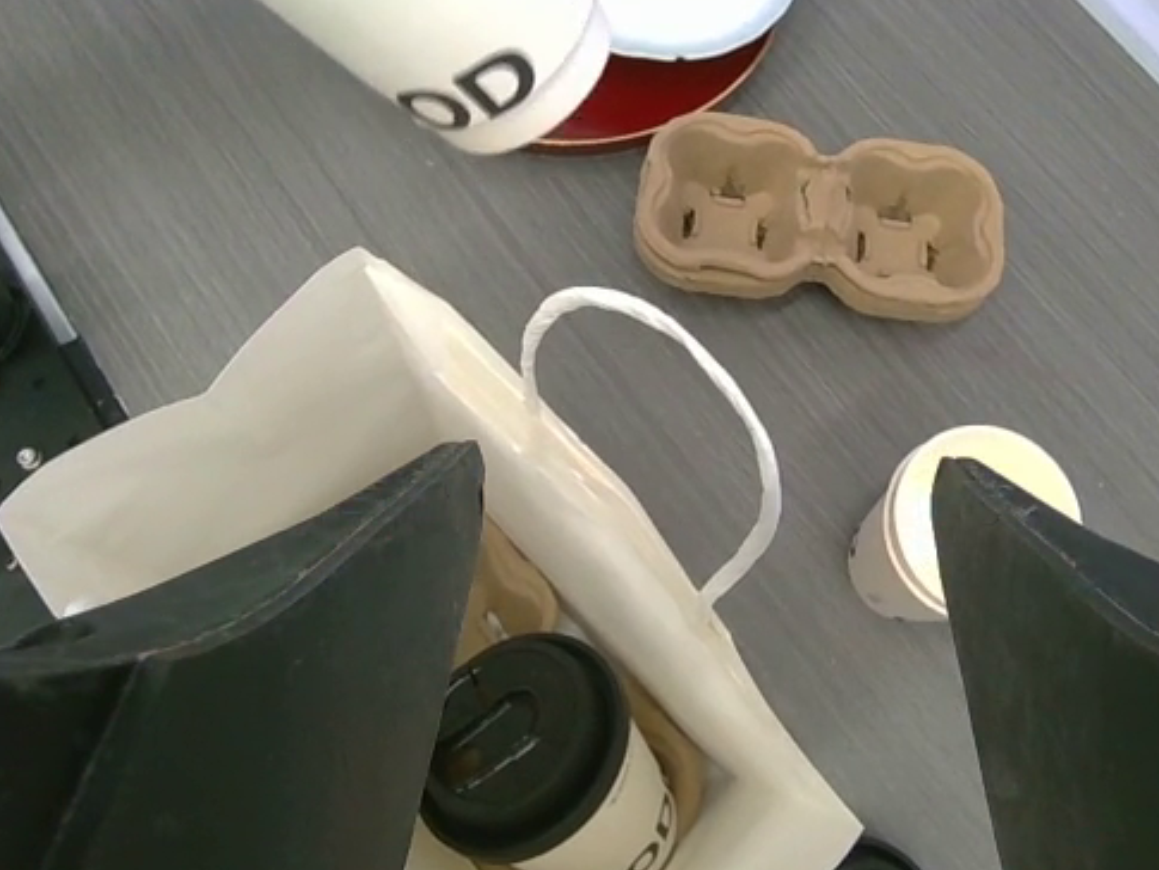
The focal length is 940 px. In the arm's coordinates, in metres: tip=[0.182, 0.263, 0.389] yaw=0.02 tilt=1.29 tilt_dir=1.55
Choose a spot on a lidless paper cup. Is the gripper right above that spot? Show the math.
Lidless paper cup: at (914, 522)
Spot straight below the gripper: (620, 679)
Offset right in the picture ~ 0.123 m
Offset up in the picture ~ 0.062 m
Picture right, in the arm's axes = (cos(yaw), sin(yaw)) = (cos(0.02), sin(0.02)) = (1.000, 0.020)
Picture up, in the arm's axes = (-sin(yaw), cos(yaw)) = (-0.020, 1.000)
Move = offset right * picture right + offset up * picture up = 0.123 * (1.000, 0.020) + 0.062 * (-0.020, 1.000) = (0.122, 0.064) m
Goal = tip + move = (0.182, 0.263) + (0.122, 0.064) = (0.304, 0.327) m
Length of the move = sqrt(0.122**2 + 0.064**2) = 0.138 m
Lined up (within 0.02 m)? 0.138 >= 0.02, so no
